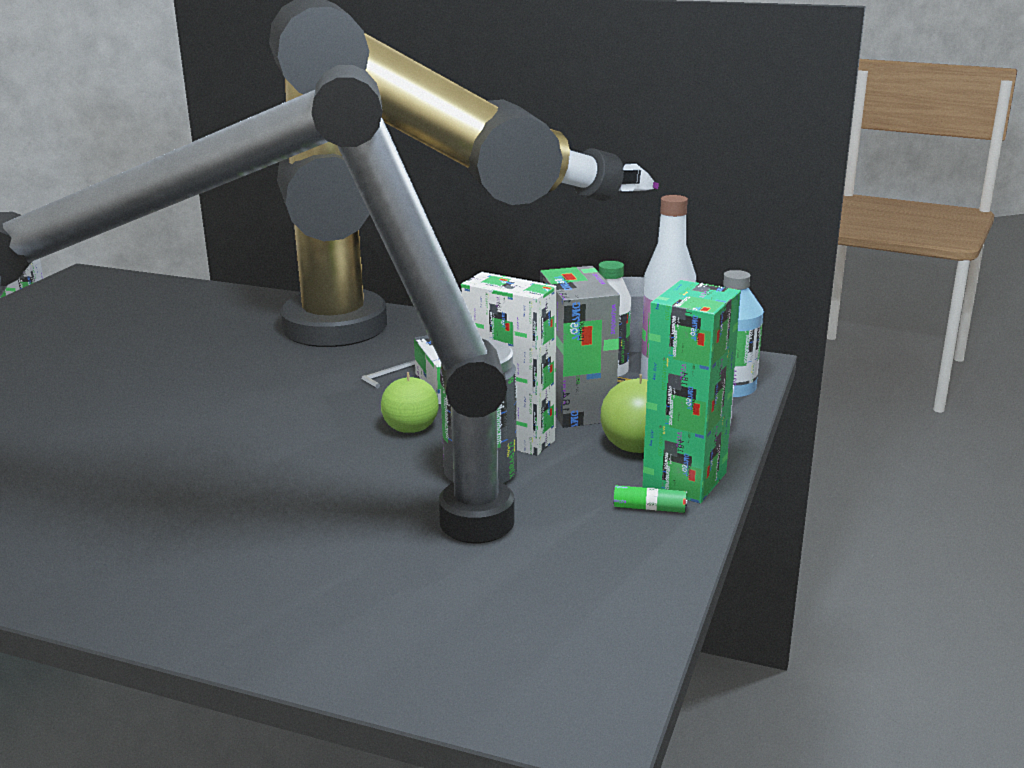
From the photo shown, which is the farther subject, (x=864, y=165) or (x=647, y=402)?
(x=864, y=165)

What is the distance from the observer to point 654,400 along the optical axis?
1099mm

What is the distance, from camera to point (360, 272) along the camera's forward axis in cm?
150.8

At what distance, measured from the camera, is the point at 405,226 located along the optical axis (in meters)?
0.930

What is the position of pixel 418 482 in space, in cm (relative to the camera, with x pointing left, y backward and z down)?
(9.7, -116.1, 10.2)

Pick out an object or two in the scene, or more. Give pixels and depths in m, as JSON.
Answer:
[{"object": "battery", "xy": [650, 499], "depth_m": 1.096}, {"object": "hex key", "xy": [385, 372], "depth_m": 1.402}]

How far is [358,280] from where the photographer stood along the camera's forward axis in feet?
4.940

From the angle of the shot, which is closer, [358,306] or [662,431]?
[662,431]

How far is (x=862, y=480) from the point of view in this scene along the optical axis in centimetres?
271.4

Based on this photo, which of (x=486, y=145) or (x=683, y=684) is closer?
(x=683, y=684)

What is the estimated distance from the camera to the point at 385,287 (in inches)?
80.77

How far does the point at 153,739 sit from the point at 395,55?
4.118 feet

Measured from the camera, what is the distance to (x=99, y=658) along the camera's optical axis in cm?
91.7

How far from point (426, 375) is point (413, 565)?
376 mm

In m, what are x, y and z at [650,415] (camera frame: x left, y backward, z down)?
(-0.137, -1.108, 0.031)

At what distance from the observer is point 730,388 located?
1122 mm

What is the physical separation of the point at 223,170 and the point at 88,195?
14.2 centimetres

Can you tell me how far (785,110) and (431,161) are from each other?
59.8 centimetres
